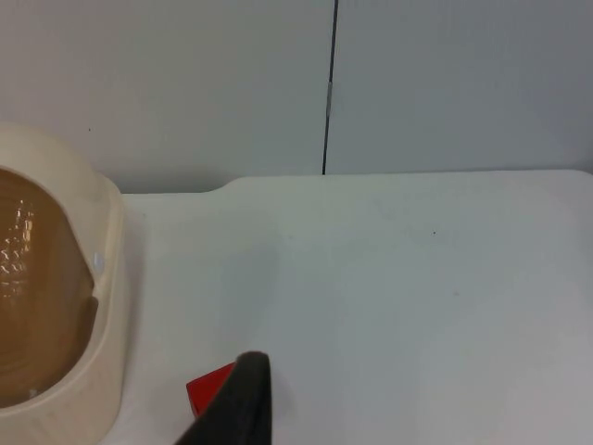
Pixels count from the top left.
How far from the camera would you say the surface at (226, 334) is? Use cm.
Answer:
Its depth is about 58.8 cm.
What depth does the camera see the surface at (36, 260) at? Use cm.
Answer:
That's 39.7 cm.
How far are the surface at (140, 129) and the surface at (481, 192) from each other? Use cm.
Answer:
Approximately 44.1 cm.
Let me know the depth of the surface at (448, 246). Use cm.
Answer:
I'd estimate 67.8 cm.
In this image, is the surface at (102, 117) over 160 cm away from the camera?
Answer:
no
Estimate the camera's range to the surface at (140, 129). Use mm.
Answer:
Around 686 mm.
